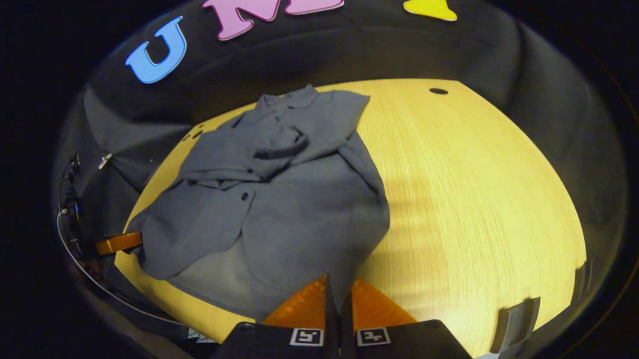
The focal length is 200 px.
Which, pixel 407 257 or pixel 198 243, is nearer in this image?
pixel 407 257

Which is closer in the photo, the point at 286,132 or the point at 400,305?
the point at 400,305

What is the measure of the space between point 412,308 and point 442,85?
63.4 cm

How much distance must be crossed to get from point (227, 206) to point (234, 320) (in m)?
0.191

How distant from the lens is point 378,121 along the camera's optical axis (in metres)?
0.340

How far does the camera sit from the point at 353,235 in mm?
189

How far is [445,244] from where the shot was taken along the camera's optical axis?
153 mm

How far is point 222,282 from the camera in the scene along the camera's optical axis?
0.173 metres

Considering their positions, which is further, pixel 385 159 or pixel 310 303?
pixel 385 159

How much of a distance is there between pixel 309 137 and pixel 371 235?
22.4cm

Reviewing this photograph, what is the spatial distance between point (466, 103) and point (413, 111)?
0.170 m

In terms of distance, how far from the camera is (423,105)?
35.4cm

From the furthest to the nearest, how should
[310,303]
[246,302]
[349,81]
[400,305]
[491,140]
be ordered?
1. [349,81]
2. [491,140]
3. [246,302]
4. [400,305]
5. [310,303]

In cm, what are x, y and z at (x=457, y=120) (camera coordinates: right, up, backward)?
(26.3, 13.8, -28.9)

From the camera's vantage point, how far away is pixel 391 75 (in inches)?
20.29

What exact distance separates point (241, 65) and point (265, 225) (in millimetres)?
574

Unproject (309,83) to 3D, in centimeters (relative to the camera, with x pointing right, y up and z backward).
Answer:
(-3.8, 37.1, -57.5)

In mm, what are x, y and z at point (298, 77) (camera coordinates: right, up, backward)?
(-75, 383, -552)

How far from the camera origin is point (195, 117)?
68.4cm

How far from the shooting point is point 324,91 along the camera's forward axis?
0.497 meters

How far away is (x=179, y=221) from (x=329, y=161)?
30.8cm

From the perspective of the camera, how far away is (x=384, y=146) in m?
0.284

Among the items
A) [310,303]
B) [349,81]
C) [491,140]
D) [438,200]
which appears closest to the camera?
[310,303]
